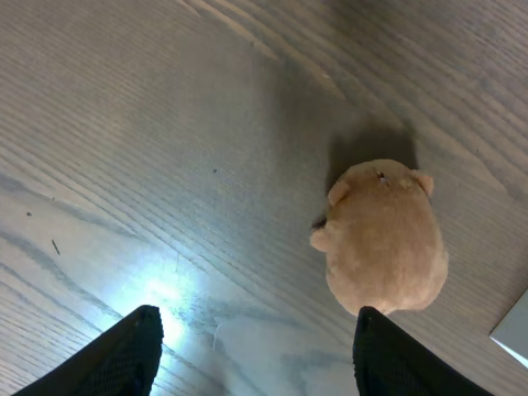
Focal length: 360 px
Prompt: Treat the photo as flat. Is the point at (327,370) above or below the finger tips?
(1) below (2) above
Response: (1) below

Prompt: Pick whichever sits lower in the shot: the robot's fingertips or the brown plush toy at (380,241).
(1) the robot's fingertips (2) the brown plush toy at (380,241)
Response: (1) the robot's fingertips

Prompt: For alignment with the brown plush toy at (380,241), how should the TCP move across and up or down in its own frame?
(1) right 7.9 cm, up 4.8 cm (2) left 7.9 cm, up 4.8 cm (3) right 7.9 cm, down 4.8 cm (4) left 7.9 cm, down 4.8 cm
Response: (3) right 7.9 cm, down 4.8 cm

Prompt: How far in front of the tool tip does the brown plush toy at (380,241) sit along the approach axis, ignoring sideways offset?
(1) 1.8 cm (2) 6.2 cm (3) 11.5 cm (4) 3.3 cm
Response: (3) 11.5 cm

